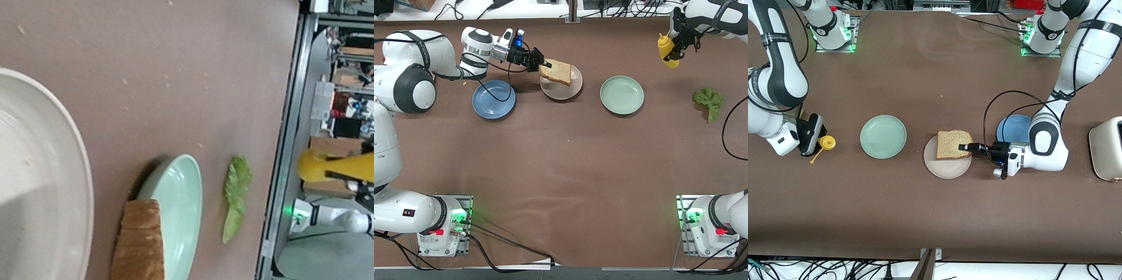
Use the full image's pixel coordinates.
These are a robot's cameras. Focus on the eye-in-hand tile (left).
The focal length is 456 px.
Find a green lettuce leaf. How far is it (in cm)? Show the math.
Position in the image: (236, 195)
Opposite edges: (225, 243), (242, 157)
Apparent span = sqrt((242 - 225)**2 + (243 - 157)**2) = 88 px
Actual span ~ 17.3 cm
Distance from the camera = focal length * actual span / apparent span = 456 * 17.3 / 88 = 89.6 cm
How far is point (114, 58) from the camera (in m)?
0.352
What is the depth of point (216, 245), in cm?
84.3
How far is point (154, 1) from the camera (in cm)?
39.8
